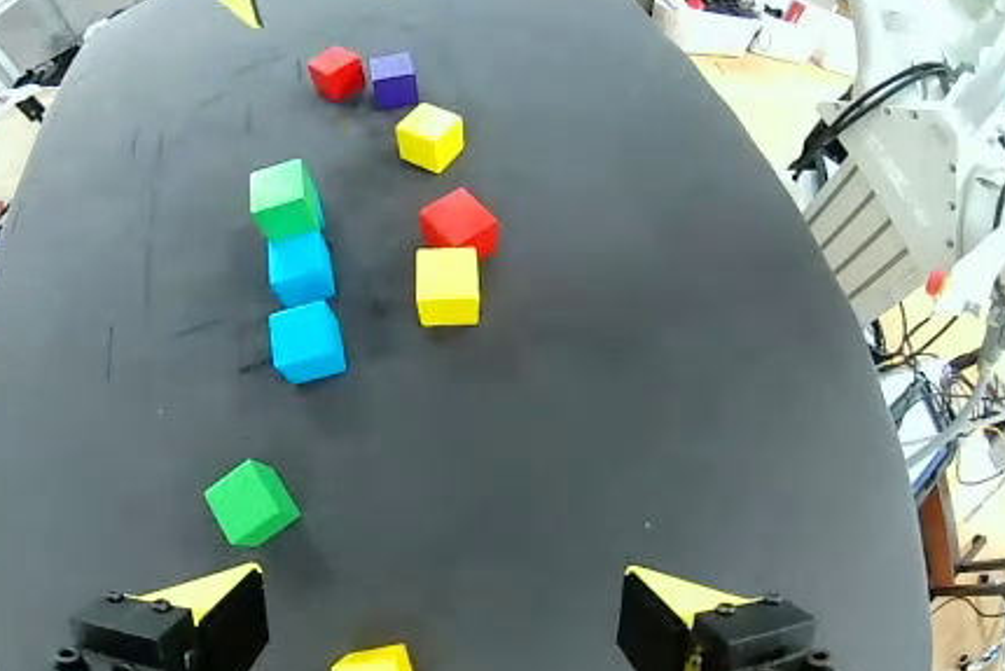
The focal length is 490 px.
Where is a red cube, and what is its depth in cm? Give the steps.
Pixel: (456, 220)
Edge pixels: (421, 211), (499, 229)
Apparent span = √((499 - 421)² + (229 - 211)²) = 80 px
Physical span ≈ 4.2 cm
Depth = focal length × physical span / apparent span = 490 × 4.2 / 80 = 25.7 cm
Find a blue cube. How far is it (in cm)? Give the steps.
Pixel: (307, 342)
Edge pixels: (297, 306), (315, 379)
Apparent span = √((315 - 297)² + (379 - 306)²) = 75 px
Physical span ≈ 3.8 cm
Depth = focal length × physical span / apparent span = 490 × 3.8 / 75 = 24.8 cm
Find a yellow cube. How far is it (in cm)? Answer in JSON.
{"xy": [431, 136], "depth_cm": 26.6}
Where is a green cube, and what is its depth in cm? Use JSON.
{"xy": [248, 501], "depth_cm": 21.2}
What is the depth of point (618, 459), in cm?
23.5
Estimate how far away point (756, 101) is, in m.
1.280
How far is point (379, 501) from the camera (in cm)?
23.8
